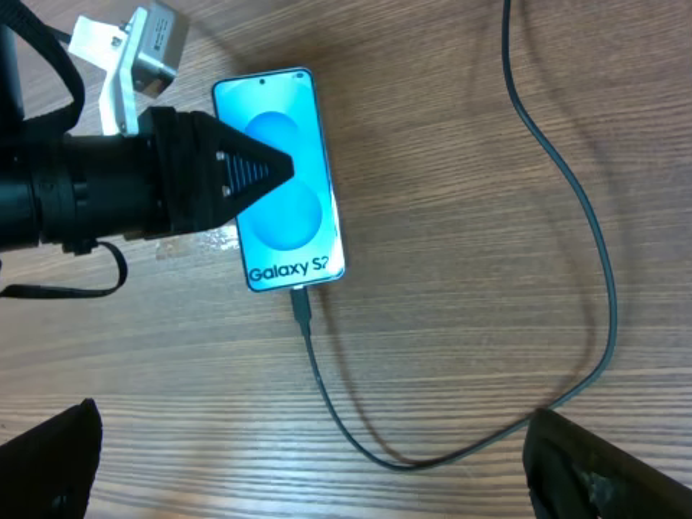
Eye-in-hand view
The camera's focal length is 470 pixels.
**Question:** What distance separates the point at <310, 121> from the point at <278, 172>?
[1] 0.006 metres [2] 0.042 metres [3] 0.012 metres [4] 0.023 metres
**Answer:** [2] 0.042 metres

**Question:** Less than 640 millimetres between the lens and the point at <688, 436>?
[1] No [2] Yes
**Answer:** [2] Yes

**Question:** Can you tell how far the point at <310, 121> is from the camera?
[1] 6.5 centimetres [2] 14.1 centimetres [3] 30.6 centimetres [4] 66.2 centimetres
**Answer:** [3] 30.6 centimetres

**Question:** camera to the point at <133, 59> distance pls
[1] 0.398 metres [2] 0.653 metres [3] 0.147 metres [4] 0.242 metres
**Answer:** [4] 0.242 metres

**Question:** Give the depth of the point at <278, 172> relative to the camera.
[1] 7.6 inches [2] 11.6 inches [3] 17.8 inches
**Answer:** [2] 11.6 inches

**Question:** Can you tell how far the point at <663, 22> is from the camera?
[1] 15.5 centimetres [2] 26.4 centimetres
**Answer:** [2] 26.4 centimetres

